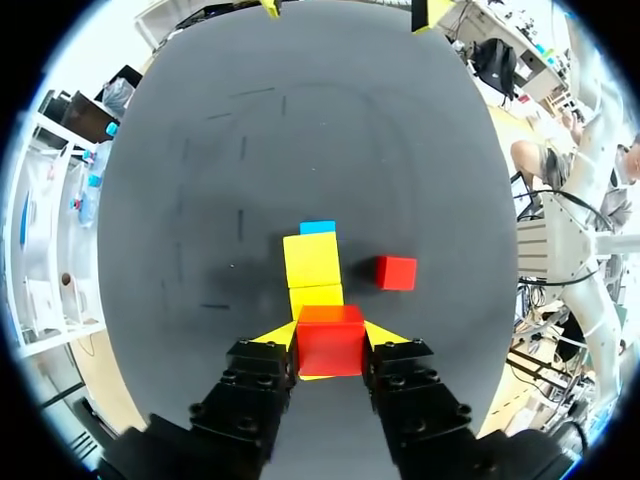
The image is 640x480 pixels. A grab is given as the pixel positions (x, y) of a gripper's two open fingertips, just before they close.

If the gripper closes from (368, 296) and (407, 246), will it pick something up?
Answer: Yes

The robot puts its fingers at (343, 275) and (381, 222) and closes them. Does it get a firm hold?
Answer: No

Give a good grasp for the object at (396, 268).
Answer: [[362, 283], [415, 257]]

